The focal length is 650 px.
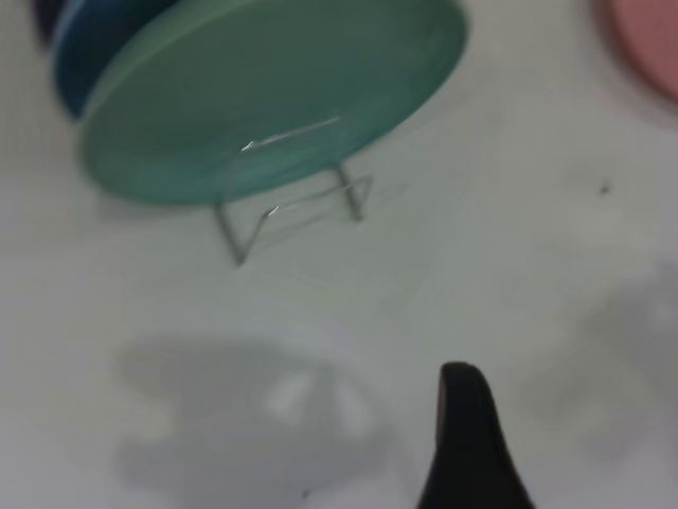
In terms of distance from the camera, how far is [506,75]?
469 millimetres

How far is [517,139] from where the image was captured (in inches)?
18.25

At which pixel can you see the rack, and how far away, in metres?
(297,202), 0.430 metres

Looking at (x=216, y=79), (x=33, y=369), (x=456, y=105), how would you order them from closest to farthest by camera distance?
(x=216, y=79) → (x=33, y=369) → (x=456, y=105)

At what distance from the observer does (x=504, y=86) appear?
0.47 meters

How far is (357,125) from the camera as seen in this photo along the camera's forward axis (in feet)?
1.29

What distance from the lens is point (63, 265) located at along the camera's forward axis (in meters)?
0.40

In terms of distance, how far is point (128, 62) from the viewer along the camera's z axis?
0.869 feet

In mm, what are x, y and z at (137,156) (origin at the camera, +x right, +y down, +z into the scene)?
(-106, -54, 330)

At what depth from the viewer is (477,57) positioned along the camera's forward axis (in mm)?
467

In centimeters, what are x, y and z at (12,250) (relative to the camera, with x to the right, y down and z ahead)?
(-20.2, -0.7, 39.6)

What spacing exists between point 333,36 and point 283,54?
0.95 inches

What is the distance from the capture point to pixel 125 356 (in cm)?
39.8

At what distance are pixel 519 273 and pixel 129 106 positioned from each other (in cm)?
28.0

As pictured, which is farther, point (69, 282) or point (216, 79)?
point (69, 282)

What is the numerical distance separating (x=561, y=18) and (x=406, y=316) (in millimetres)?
252

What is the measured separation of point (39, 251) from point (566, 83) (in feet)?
1.23

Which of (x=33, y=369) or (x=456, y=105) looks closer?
(x=33, y=369)
